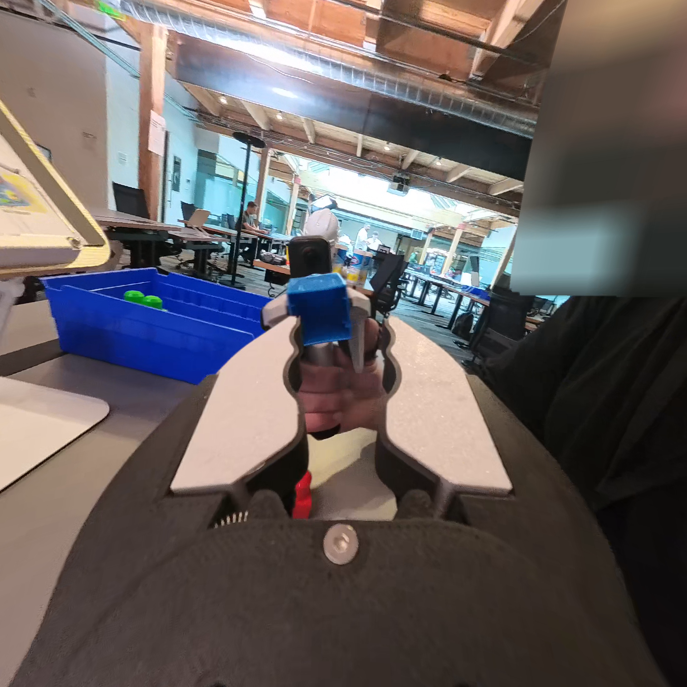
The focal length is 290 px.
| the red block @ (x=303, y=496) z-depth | 10 in |
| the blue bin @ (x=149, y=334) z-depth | 15 in |
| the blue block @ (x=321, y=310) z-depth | 6 in |
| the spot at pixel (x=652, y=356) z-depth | 10 in |
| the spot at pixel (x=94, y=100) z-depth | 194 in |
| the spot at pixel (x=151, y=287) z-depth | 22 in |
